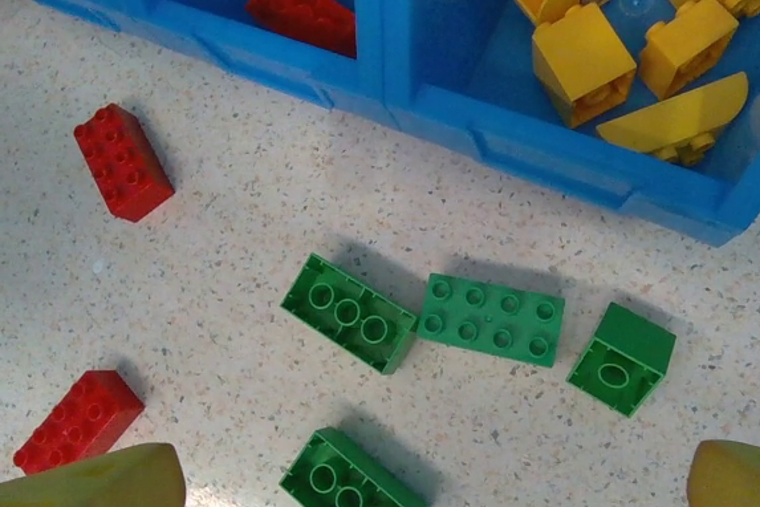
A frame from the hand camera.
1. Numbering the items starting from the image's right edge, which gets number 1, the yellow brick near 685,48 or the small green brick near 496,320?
the yellow brick
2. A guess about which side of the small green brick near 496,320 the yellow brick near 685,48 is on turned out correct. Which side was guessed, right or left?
right
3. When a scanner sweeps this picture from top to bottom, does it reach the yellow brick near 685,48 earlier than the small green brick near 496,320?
yes
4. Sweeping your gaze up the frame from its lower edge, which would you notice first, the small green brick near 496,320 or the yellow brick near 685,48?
the small green brick
